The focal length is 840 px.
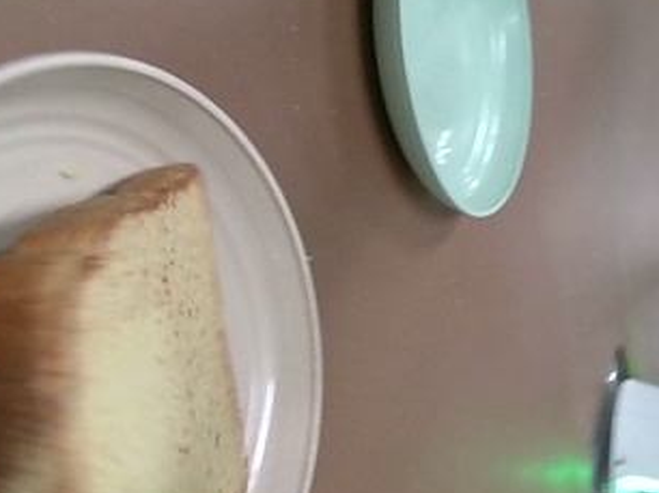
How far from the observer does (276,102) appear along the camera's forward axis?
14.02 inches

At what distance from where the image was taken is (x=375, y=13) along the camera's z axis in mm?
426

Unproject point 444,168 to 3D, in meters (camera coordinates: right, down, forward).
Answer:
(0.067, -0.045, 0.490)

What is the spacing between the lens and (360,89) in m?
0.42

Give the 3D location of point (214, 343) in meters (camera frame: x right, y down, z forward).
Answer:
(-0.035, 0.029, 0.249)

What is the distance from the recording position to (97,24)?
27.0cm

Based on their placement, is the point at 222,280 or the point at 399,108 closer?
the point at 222,280

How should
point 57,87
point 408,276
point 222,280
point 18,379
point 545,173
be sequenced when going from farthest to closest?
1. point 545,173
2. point 408,276
3. point 222,280
4. point 57,87
5. point 18,379

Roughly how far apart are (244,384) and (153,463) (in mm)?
111

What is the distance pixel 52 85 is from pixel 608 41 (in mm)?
813

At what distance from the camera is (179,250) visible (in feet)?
0.76

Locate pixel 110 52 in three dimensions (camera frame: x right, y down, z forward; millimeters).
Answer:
(-71, -63, 274)

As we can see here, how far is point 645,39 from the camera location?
1132mm

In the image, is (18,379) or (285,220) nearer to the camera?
(18,379)

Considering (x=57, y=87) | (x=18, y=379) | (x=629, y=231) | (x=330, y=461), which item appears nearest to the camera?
(x=18, y=379)

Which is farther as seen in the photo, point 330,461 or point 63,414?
point 330,461

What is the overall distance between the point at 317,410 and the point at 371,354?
103mm

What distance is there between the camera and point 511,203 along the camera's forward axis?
0.63m

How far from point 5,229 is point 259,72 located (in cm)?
15.0

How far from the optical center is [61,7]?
0.26 m

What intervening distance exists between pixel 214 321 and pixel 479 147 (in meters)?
0.32

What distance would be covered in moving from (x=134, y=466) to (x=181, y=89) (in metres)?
0.13

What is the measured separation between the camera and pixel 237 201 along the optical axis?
0.30 metres
